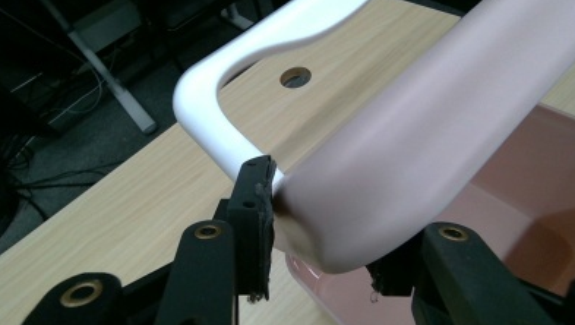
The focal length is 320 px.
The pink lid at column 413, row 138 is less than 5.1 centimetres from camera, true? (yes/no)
no
